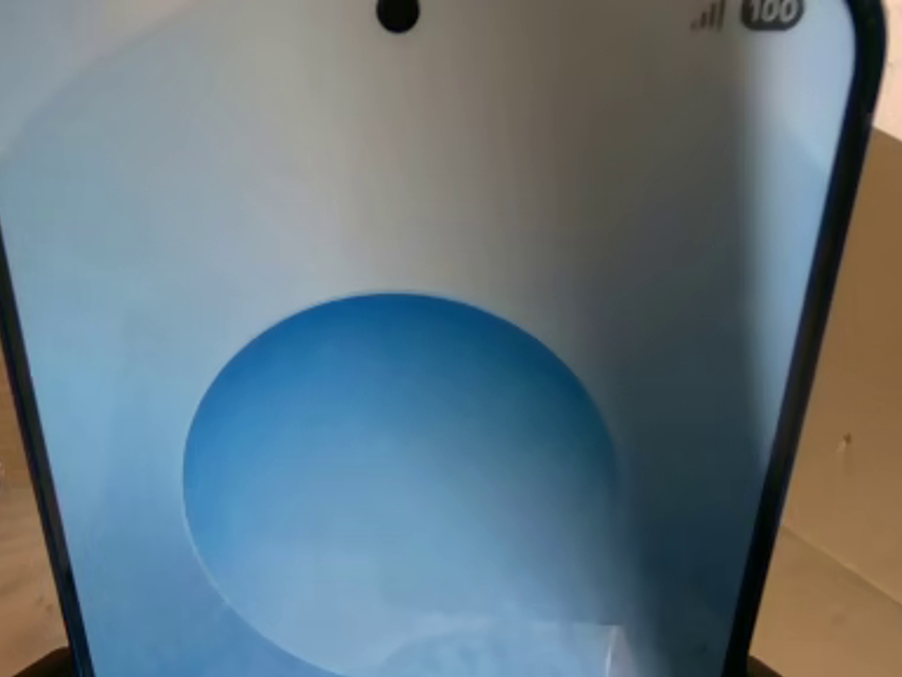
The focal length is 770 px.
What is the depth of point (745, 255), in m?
0.067
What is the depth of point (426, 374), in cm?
7.3
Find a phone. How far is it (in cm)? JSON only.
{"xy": [414, 245], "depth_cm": 6.9}
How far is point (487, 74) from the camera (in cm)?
6.4
